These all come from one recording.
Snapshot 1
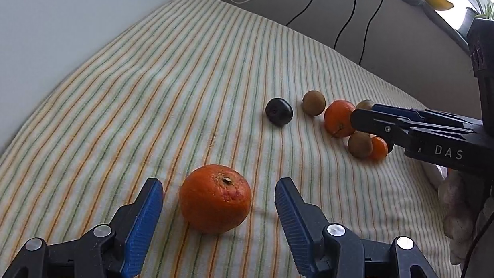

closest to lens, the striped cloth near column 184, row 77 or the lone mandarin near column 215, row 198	The lone mandarin
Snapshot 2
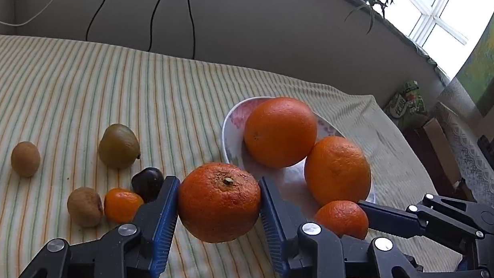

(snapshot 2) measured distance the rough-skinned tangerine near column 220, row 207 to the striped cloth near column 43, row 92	21.8 centimeters
